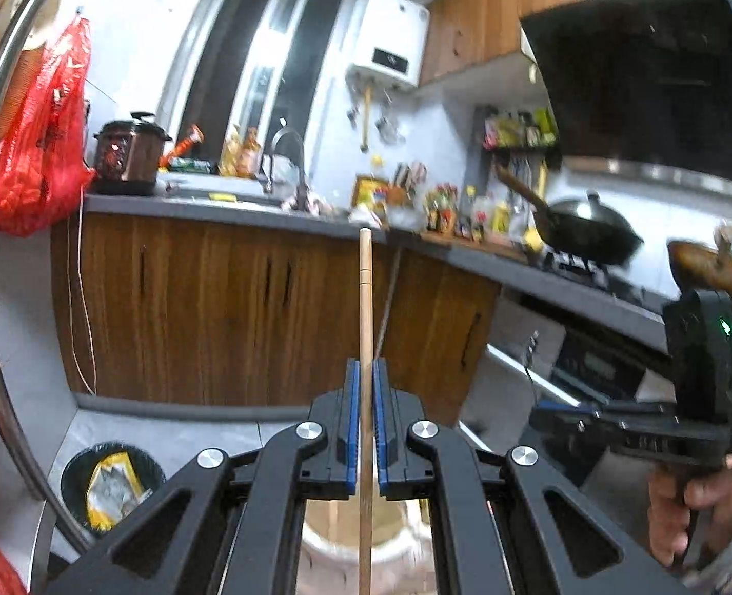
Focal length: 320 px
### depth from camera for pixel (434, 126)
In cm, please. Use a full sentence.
The picture puts pixel (434, 126) at a depth of 136.3 centimeters.

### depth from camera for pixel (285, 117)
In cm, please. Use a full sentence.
The picture puts pixel (285, 117) at a depth of 143.3 centimeters.

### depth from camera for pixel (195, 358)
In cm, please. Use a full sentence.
The picture puts pixel (195, 358) at a depth of 93.6 centimeters.

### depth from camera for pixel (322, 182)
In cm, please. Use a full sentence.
The picture puts pixel (322, 182) at a depth of 145.0 centimeters.

